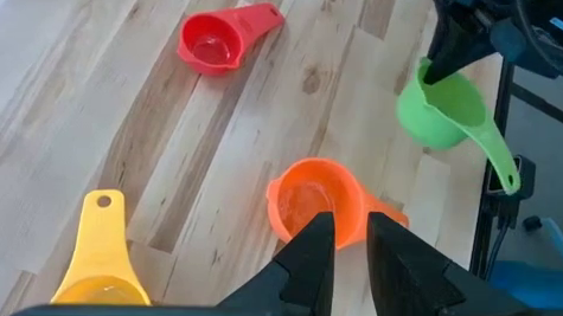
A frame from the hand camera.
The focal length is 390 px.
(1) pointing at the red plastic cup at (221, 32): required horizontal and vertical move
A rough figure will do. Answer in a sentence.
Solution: Slide 4 inches to the left and 2 inches up.
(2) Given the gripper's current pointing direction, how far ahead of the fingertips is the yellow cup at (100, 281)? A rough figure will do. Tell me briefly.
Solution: Around 6 inches forward.
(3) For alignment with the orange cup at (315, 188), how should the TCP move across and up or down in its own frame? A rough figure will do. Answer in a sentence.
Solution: In the end effector's frame, pointing the fingers straight at the orange cup at (315, 188) calls for a shift of 1 inch to the left and 4 inches down.
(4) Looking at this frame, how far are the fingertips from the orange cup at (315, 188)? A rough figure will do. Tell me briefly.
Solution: approx 11 inches
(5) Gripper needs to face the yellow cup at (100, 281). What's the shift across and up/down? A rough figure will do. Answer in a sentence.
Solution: Adjust 7 inches to the left and 5 inches down.
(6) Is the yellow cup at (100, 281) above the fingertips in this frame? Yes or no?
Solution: No.
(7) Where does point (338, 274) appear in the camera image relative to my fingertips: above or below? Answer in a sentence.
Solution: Point (338, 274) appears below the fingertips in the camera image.
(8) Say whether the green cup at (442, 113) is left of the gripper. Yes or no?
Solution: no
